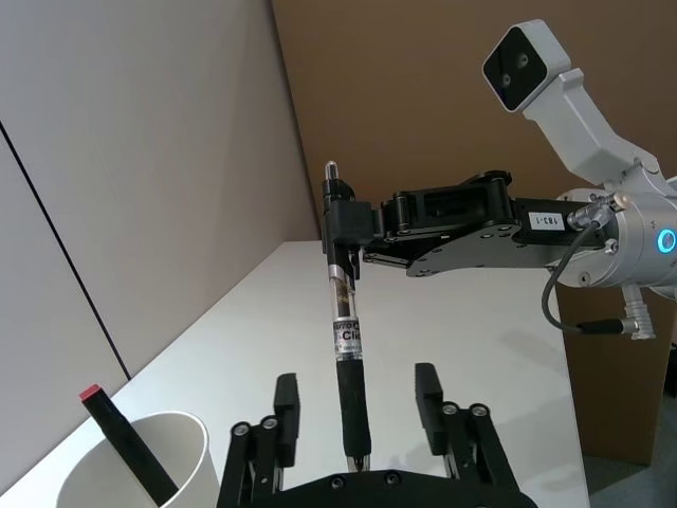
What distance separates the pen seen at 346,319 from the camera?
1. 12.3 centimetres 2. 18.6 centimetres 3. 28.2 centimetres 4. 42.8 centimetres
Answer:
2.
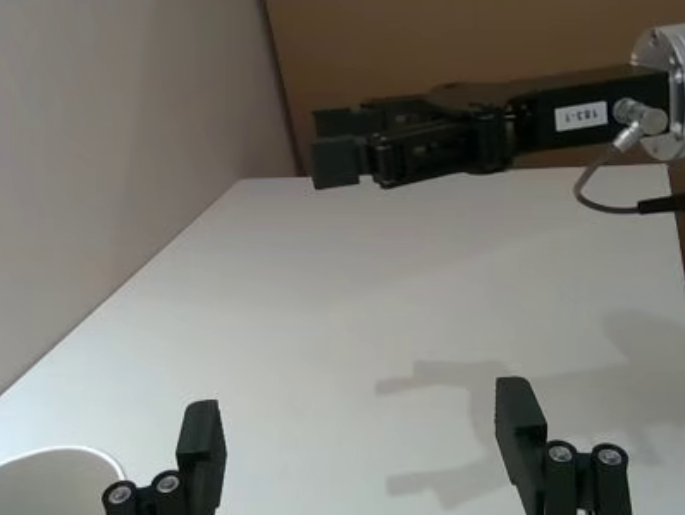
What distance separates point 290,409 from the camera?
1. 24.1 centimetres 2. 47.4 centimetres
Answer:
2.
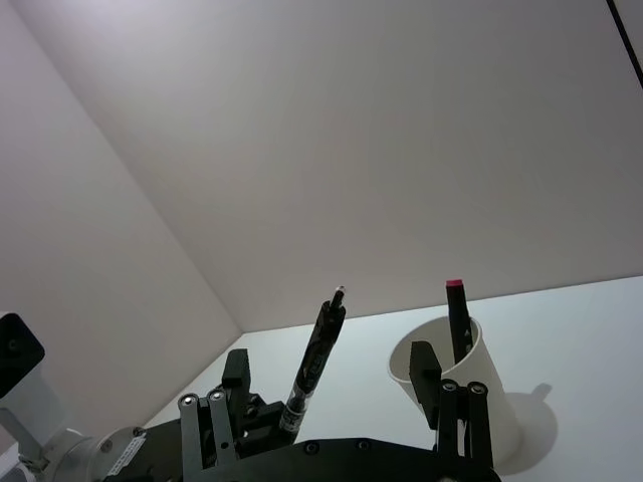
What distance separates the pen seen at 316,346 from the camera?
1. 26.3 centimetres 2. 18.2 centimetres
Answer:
2.
